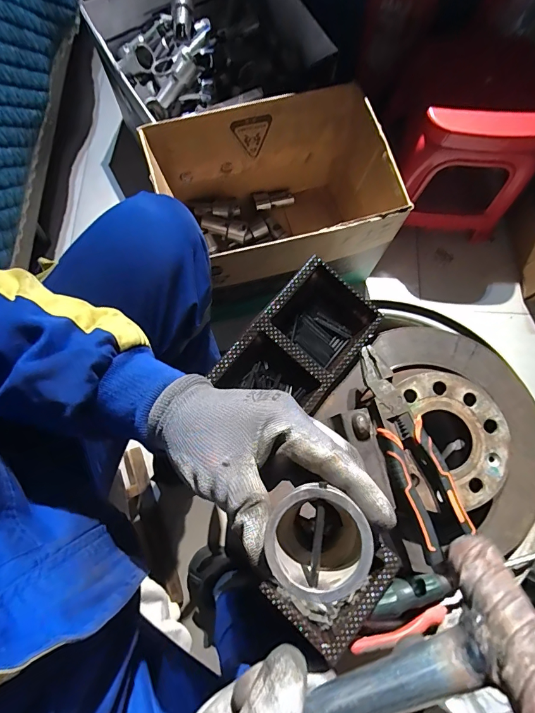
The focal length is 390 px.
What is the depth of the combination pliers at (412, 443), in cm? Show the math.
Edge pixels: (361, 348), (448, 544)
True span across the view ≈ 22.4 cm
Span in pixels = √((448 − 361)² + (544 − 348)²) = 214 px
Depth = focal length × true span ÷ span in pixels = 390 × 22.4 ÷ 214 = 40.8 cm
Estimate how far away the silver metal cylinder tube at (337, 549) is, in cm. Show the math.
Edge pixels: (317, 483), (317, 605)
True span across the view ≈ 6.1 cm
Span in pixels = 605 − 483 = 122 px
Depth = focal length × true span ÷ span in pixels = 390 × 6.1 ÷ 122 = 19.5 cm
